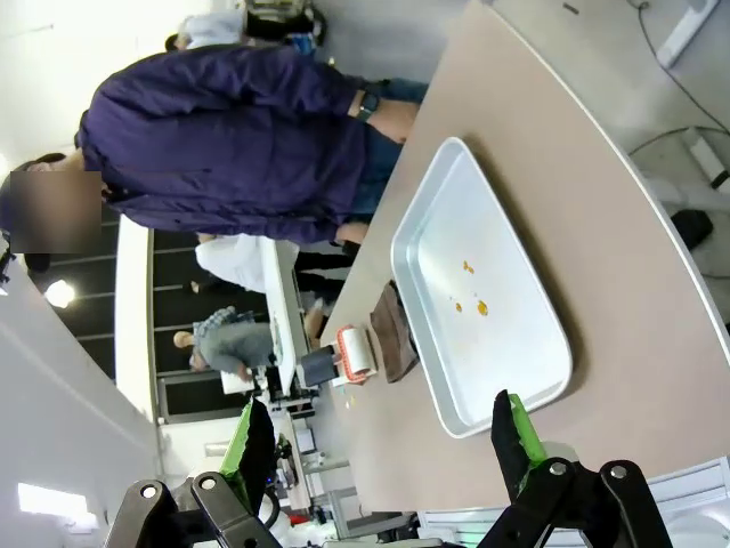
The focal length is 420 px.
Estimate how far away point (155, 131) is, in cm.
72.4
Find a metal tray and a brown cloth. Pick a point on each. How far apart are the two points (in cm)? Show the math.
Metal tray: at (457, 254), depth ≈ 58.7 cm
Brown cloth: at (389, 320), depth ≈ 82.3 cm
Difference in the image plane ≈ 14.3 cm
Depth difference = 82.3 − 58.7 = 23.6 cm
Straight-line distance = √(difference in the image plane² + depth difference²) = √(14.3² + 23.6²) = 27.6 cm
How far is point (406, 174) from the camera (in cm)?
71.8
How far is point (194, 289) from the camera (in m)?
5.785
